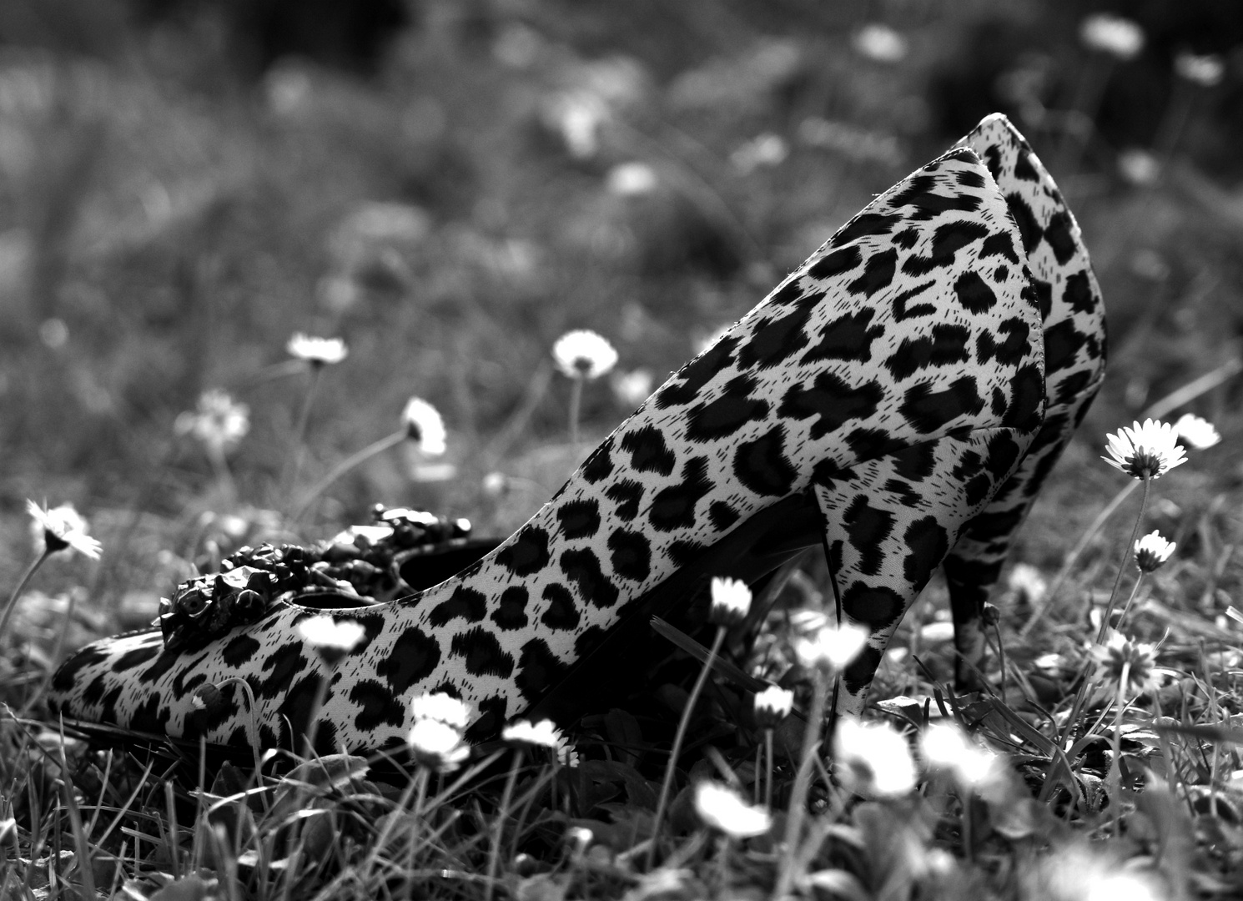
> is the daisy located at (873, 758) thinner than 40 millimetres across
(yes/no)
yes
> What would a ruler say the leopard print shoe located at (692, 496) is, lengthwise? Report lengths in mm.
approx. 248 millimetres
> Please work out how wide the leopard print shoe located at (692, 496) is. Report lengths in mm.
approx. 86 millimetres
